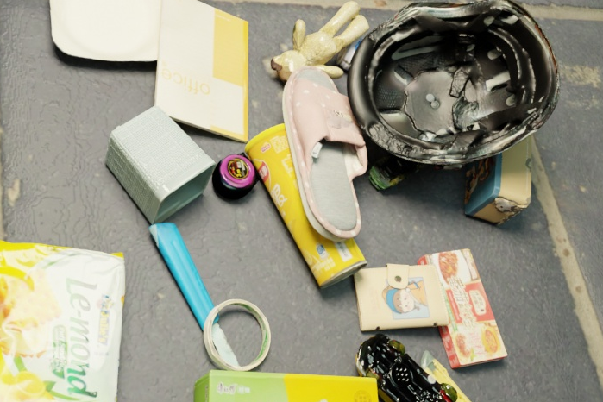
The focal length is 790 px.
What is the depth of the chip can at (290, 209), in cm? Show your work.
Edges: (260, 132), (344, 279)
Actual size across the view ≈ 22.1 cm
Size in the image = √((344 − 260)² + (279 − 132)²) = 169 px
Depth = focal length × actual size / size in the image = 790 × 22.1 / 169 = 103.3 cm
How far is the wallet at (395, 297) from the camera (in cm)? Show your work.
Edges: (356, 297), (444, 297)
Actual size across the view ≈ 11.6 cm
Size in the image = 444 − 356 = 88 px
Depth = focal length × actual size / size in the image = 790 × 11.6 / 88 = 104.1 cm
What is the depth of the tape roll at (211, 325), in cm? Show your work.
Edges: (236, 298), (236, 371)
Actual size across the view ≈ 8.7 cm
Size in the image = 371 − 298 = 73 px
Depth = focal length × actual size / size in the image = 790 × 8.7 / 73 = 94.2 cm
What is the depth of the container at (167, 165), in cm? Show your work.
Edges: (128, 120), (189, 203)
Actual size across the view ≈ 12.9 cm
Size in the image = √((189 − 128)² + (203 − 120)²) = 103 px
Depth = focal length × actual size / size in the image = 790 × 12.9 / 103 = 98.9 cm
